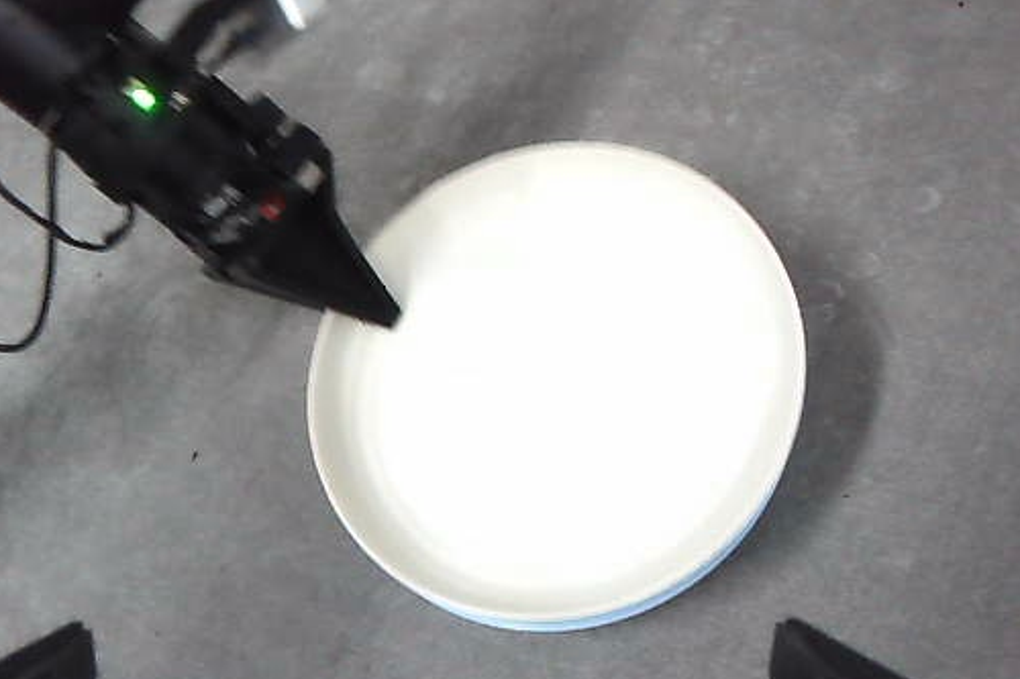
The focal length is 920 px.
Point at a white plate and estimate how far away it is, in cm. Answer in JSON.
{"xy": [553, 447], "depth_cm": 40.4}
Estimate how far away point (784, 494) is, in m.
0.376
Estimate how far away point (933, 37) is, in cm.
46.2
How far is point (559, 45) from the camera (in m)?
0.556
